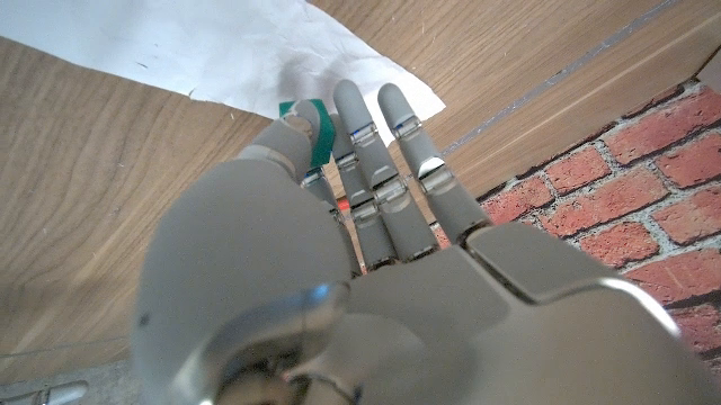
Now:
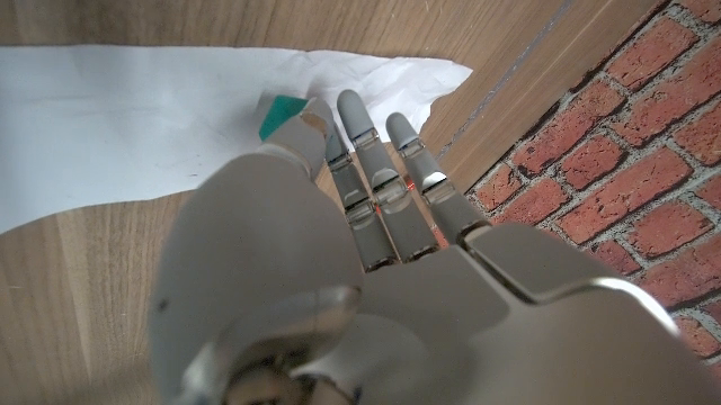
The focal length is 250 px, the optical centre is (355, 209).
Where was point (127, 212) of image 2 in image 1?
[42, 69]
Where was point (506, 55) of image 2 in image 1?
[475, 115]
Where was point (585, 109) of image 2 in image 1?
[523, 197]
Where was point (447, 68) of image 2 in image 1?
[428, 94]
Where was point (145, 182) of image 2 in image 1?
[81, 42]
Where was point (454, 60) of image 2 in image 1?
[433, 93]
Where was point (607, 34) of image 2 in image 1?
[552, 142]
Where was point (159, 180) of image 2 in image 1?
[99, 49]
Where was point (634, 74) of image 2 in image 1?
[563, 183]
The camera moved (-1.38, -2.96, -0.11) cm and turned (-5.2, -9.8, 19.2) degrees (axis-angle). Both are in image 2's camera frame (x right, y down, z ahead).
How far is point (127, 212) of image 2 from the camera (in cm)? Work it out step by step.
In image 1: (42, 69)
Lens distortion: small, but non-square pixels can throw off triangulation
Depth by eye ~ 15.5 cm
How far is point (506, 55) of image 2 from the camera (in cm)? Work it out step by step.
In image 1: (475, 115)
Lens distortion: small, but non-square pixels can throw off triangulation
Depth by eye ~ 26.1 cm
